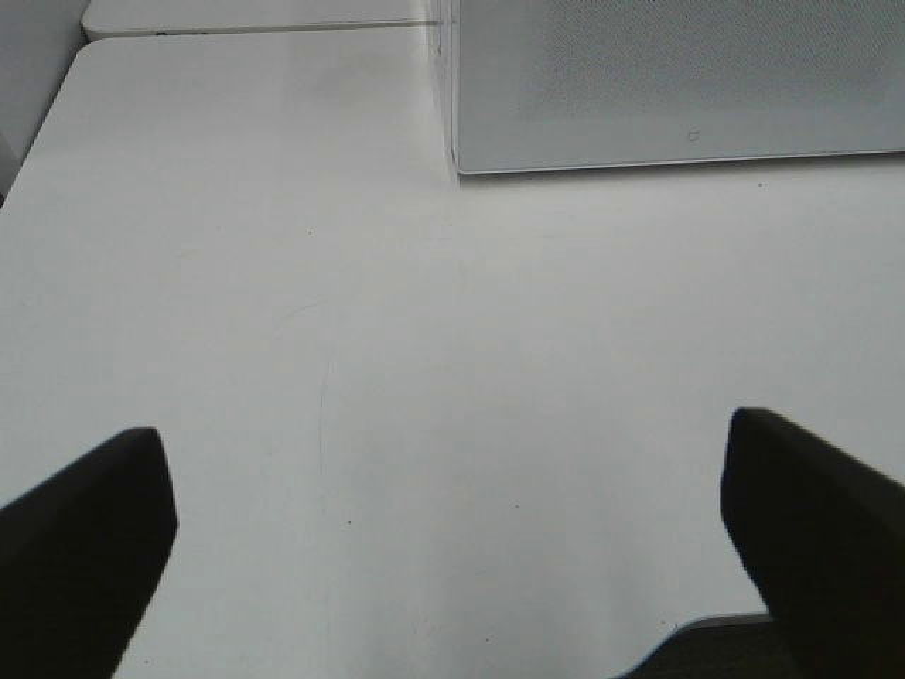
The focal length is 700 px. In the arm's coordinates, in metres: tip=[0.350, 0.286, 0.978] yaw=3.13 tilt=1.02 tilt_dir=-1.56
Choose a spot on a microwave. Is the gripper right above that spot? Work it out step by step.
Microwave: pixel (557, 84)
Where the gripper would land: below the picture
Error right in the picture ≈ 0.072 m
Error up in the picture ≈ 0.371 m
Picture right, in the arm's axes = (cos(yaw), sin(yaw)) = (cos(3.13), sin(3.13)) = (-1.000, 0.012)
Picture up, in the arm's axes = (-sin(yaw), cos(yaw)) = (-0.012, -1.000)
Move = error right · picture right + error up · picture up = 0.072 · (-1.000, 0.012) + 0.371 · (-0.012, -1.000) = (-0.076, -0.370) m
New position = tip + move = (0.350, 0.286) + (-0.076, -0.370) = (0.274, -0.084) m
Distance to move = √((-0.076)² + (-0.370)²) = 0.378 m
Lined up (within 0.02 m)? 0.378 ≥ 0.02, so no
